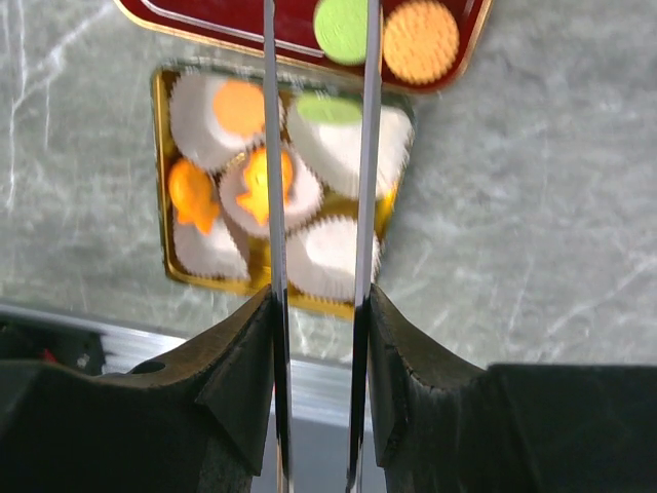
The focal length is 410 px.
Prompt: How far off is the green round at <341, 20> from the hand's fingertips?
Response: 7.7 inches

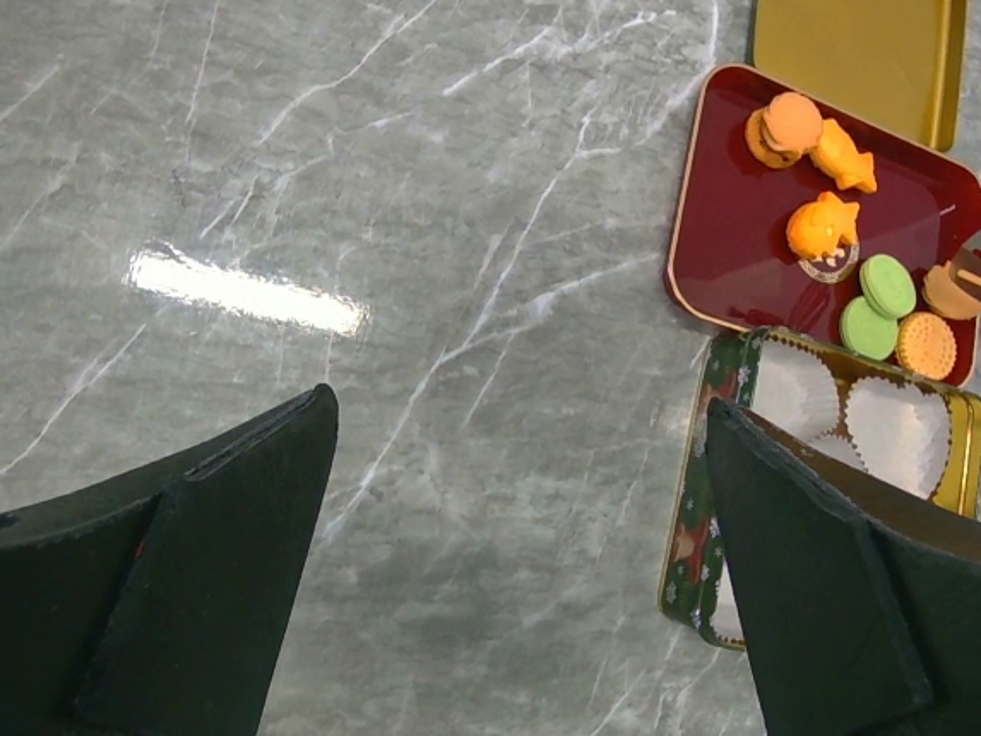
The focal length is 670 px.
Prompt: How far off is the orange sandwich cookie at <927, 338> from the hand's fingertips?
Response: 15.7 inches

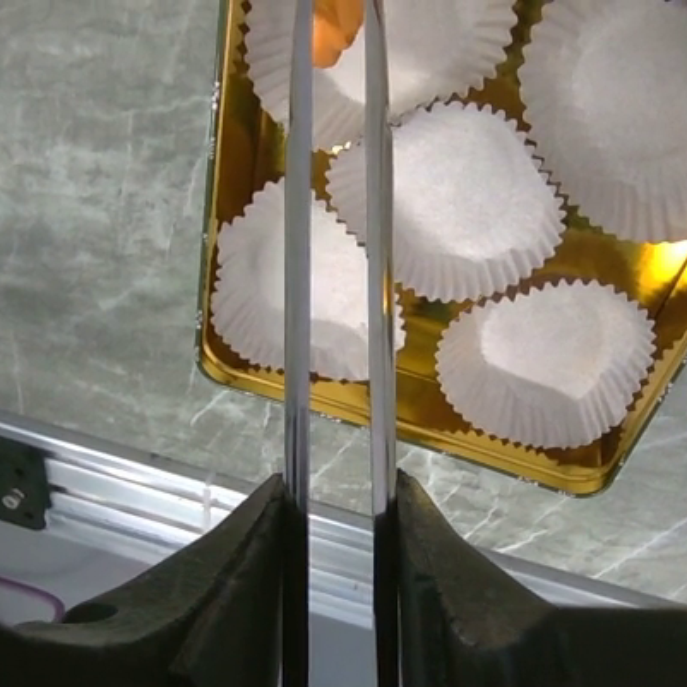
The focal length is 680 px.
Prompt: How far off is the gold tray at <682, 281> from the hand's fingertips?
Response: 6.6 inches

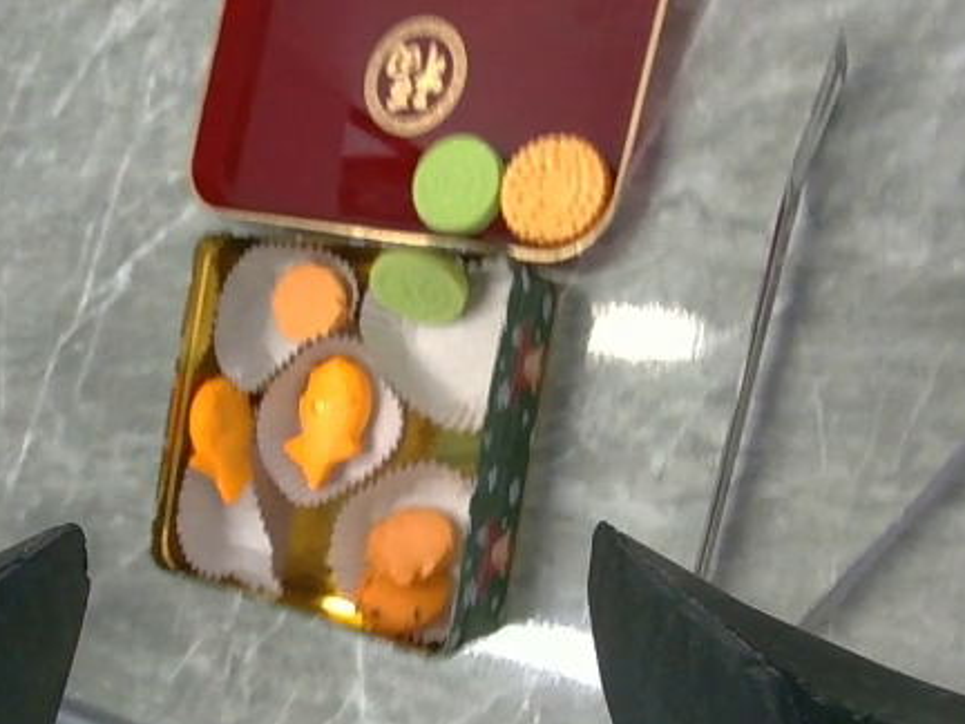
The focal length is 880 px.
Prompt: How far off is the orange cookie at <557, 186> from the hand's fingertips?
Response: 10.8 inches

